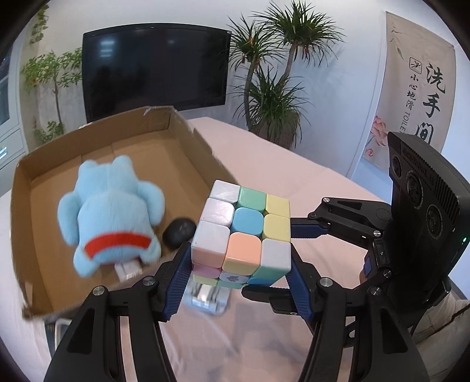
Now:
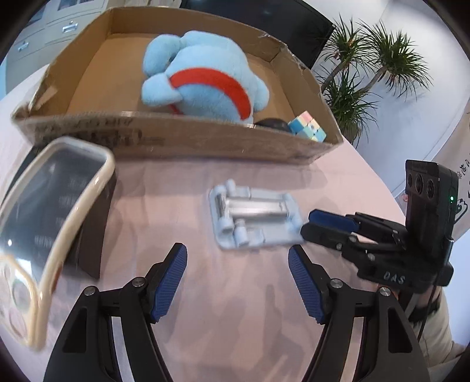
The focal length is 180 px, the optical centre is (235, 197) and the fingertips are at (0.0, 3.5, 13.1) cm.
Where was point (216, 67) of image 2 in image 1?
[103, 231]
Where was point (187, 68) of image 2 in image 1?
[88, 241]
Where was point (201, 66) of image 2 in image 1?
[94, 236]
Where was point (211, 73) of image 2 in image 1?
[102, 239]
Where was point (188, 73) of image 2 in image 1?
[91, 245]
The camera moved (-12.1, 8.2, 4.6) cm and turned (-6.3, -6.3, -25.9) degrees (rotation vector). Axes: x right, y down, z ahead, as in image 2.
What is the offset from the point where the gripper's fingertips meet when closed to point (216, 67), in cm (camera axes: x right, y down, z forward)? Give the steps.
In image 1: (103, 231)
Lens distortion: too large to triangulate
Depth ≈ 14.9 cm
Right of the camera ≈ -1.9 cm
Down from the camera ≈ -13.3 cm
Offset = (right, down, depth) − fingertips = (-1.9, -13.3, 14.9) − (0.0, 3.5, 13.1) = (-1.9, -16.8, 1.8) cm
Between the fingers? no
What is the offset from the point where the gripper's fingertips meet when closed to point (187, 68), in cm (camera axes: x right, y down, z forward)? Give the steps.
In image 1: (88, 241)
Lens distortion: too large to triangulate
Depth ≈ 14.0 cm
Right of the camera ≈ -4.7 cm
Down from the camera ≈ -12.7 cm
Offset = (right, down, depth) − fingertips = (-4.7, -12.7, 14.0) − (0.0, 3.5, 13.1) = (-4.7, -16.2, 0.9) cm
Between the fingers? no
